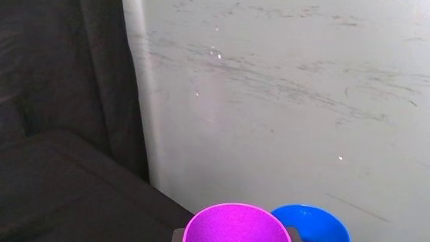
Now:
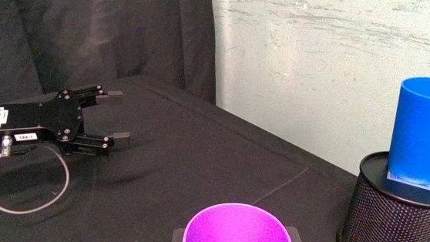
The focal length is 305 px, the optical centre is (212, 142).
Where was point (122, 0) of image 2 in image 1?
[21, 55]
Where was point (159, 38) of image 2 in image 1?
[70, 90]
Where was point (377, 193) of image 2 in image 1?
out of view
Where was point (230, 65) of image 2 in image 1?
[157, 108]
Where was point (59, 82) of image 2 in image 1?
out of view
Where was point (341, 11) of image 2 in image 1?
[253, 65]
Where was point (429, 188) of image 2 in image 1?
out of view
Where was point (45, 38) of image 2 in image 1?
out of view
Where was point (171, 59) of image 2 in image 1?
[88, 110]
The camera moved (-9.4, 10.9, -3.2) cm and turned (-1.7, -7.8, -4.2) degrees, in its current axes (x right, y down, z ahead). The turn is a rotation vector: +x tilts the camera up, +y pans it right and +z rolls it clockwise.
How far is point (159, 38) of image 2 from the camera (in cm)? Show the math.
Match in image 1: (70, 90)
Lens distortion: small
Without the rotation = (70, 90) rotated by (1.7, 7.8, 4.2) degrees = (121, 75)
Disparity in x = 121 - 159 = -38 px
Pixels from centre = 121 - 212 = -91 px
Depth = (focal length * move right - pixels from centre * move ahead) / disparity = (305 * (-9.4) - (-91) * (-3.2)) / (-38) = (-2867 - 291.2) / (-38) = -3158.2 / (-38) = 83.1 cm
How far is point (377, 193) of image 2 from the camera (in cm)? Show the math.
Match in image 1: out of view, so can't triangulate
Estimated depth ≈ 26.1 cm
